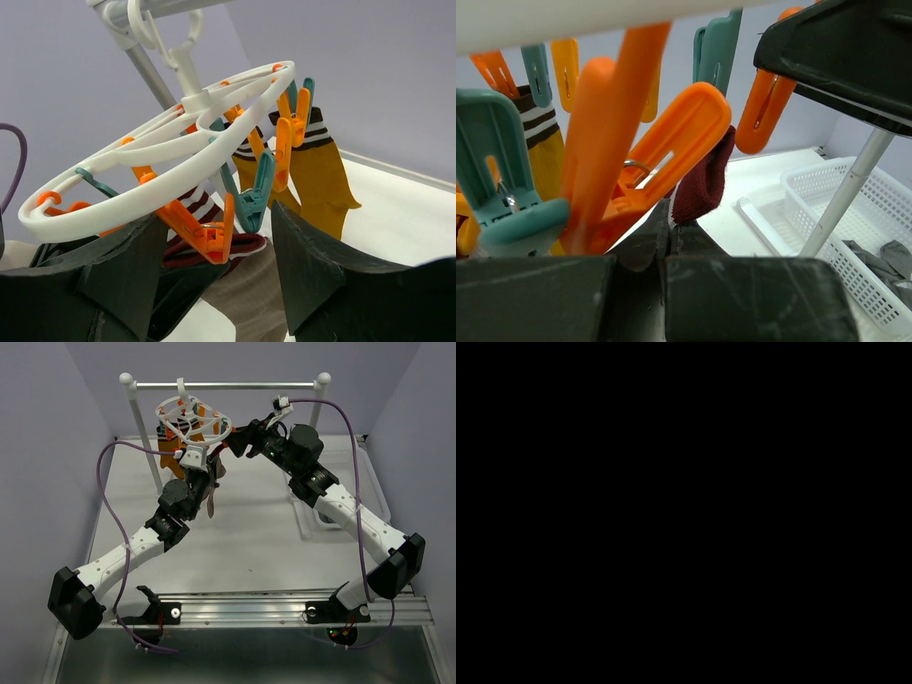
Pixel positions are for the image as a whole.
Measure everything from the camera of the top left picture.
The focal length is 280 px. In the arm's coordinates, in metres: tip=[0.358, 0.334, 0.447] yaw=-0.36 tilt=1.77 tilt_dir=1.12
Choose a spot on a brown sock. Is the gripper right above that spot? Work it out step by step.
Brown sock: pixel (249, 299)
Where the gripper would land: (219, 209)
Gap right in the image ≈ -0.029 m (measured in the arm's xy plane; from this camera angle, the point appears right of the landing spot)
Gap up in the image ≈ 0.019 m (measured in the arm's xy plane; from this camera angle, the point appears below the landing spot)
Image right, in the arm's axes = (cos(yaw), sin(yaw)) = (cos(-0.36), sin(-0.36)) = (0.936, -0.352)
Image up, in the arm's axes = (-sin(yaw), cos(yaw)) = (0.352, 0.936)
Move = gap right * image right + gap up * image up = -0.029 * (0.936, -0.352) + 0.019 * (0.352, 0.936) = (-0.020, 0.028) m
Goal = tip + move = (0.358, 0.334) + (-0.020, 0.028) = (0.338, 0.362) m
Length of the move = sqrt((-0.020)^2 + 0.028^2) = 0.034 m
Lined up (within 0.02 m)? 0.034 >= 0.02, so no
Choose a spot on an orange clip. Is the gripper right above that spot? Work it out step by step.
Orange clip: pixel (203, 228)
Where the gripper would land: (219, 209)
Gap right in the image ≈ -0.011 m
Gap up in the image ≈ -0.004 m
Image right, in the arm's axes = (cos(yaw), sin(yaw)) = (cos(-0.36), sin(-0.36)) = (0.936, -0.352)
Image up, in the arm's axes = (-sin(yaw), cos(yaw)) = (0.352, 0.936)
Move = gap right * image right + gap up * image up = -0.011 * (0.936, -0.352) + (-0.004) * (0.352, 0.936) = (-0.012, 0.000) m
Goal = tip + move = (0.358, 0.334) + (-0.012, 0.000) = (0.346, 0.334) m
Length of the move = sqrt((-0.012)^2 + 0.000^2) = 0.012 m
Lined up (within 0.02 m)? 0.012 < 0.02, so yes
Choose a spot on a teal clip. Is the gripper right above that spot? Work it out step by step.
Teal clip: pixel (253, 196)
Where the gripper would land: (219, 209)
Gap right in the image ≈ 0.014 m
Gap up in the image ≈ 0.022 m
Image right, in the arm's axes = (cos(yaw), sin(yaw)) = (cos(-0.36), sin(-0.36)) = (0.936, -0.352)
Image up, in the arm's axes = (-sin(yaw), cos(yaw)) = (0.352, 0.936)
Move = gap right * image right + gap up * image up = 0.014 * (0.936, -0.352) + 0.022 * (0.352, 0.936) = (0.021, 0.016) m
Goal = tip + move = (0.358, 0.334) + (0.021, 0.016) = (0.379, 0.350) m
Length of the move = sqrt(0.021^2 + 0.016^2) = 0.026 m
Lined up (within 0.02 m)? 0.026 >= 0.02, so no
